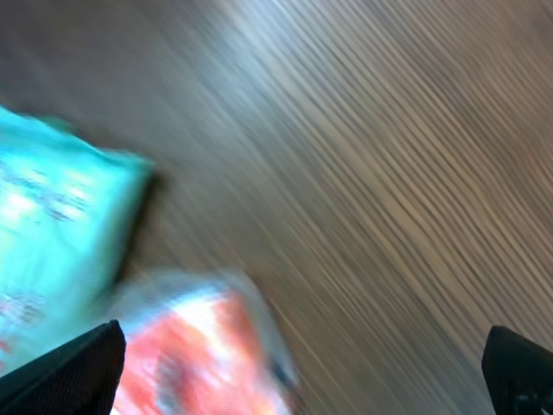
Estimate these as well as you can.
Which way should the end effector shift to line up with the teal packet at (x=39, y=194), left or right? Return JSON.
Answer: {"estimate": "left"}
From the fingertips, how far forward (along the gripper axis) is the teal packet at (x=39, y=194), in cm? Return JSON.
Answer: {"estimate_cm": 4.3}
